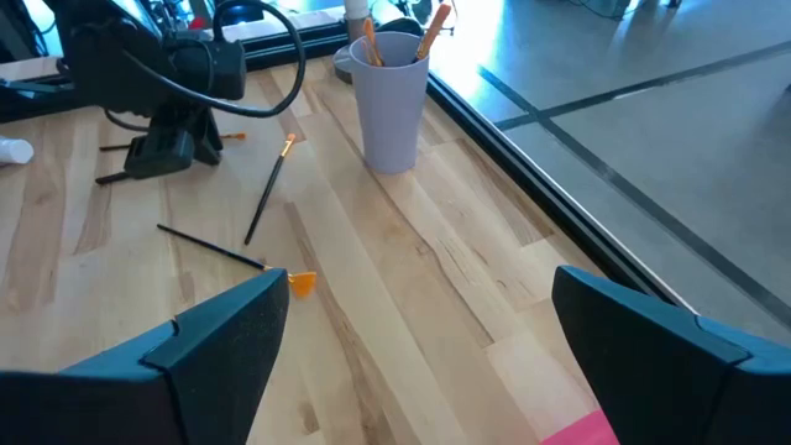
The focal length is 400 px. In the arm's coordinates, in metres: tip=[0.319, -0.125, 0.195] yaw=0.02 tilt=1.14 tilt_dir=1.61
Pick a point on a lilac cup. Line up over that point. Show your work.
Lilac cup: at (394, 100)
Where the gripper would land: below the picture
Error right in the picture ≈ -0.013 m
Error up in the picture ≈ 0.278 m
Picture right, in the arm's axes = (cos(yaw), sin(yaw)) = (cos(0.02), sin(0.02)) = (1.000, 0.020)
Picture up, in the arm's axes = (-sin(yaw), cos(yaw)) = (-0.020, 1.000)
Move = error right × picture right + error up × picture up = -0.013 × (1.000, 0.020) + 0.278 × (-0.020, 1.000) = (-0.019, 0.278) m
New position = tip + move = (0.319, -0.125) + (-0.019, 0.278) = (0.300, 0.153) m
Distance to move = √((-0.019)² + 0.278²) = 0.279 m
Lined up before moving (within 0.02 m)? 0.279 ≥ 0.02, so no
